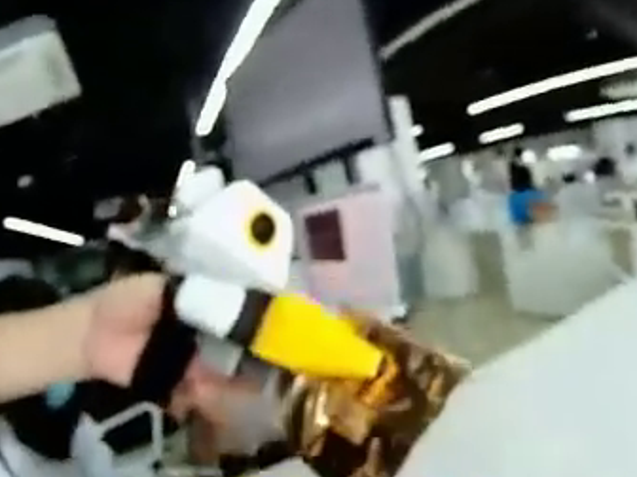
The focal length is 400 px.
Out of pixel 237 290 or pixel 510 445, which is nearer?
pixel 237 290

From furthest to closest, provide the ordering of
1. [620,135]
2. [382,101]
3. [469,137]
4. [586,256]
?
[469,137], [620,135], [586,256], [382,101]

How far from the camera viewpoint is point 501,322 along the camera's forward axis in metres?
2.71

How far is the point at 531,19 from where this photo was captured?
9.792 feet

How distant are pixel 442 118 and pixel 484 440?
5436 millimetres

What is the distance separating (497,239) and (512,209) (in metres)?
0.44

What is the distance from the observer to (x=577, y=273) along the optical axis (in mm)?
2264

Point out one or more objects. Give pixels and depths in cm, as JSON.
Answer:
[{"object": "crinkled gold foil packet", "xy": [374, 413], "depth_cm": 12.3}]

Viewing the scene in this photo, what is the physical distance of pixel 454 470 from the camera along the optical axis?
1.345 ft

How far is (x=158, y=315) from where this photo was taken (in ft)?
0.73

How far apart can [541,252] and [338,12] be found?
245.6 cm

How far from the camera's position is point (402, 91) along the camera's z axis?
15.585ft

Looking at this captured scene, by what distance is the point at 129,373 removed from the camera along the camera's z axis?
22.4cm

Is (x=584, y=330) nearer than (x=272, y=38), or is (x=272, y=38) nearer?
(x=584, y=330)

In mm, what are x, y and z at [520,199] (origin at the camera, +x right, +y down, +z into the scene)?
(1496, -338, 2757)

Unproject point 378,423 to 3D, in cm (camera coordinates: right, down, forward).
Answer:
(1.9, 6.0, 11.9)

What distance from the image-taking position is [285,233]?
260mm

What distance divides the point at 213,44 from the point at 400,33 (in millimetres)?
1672
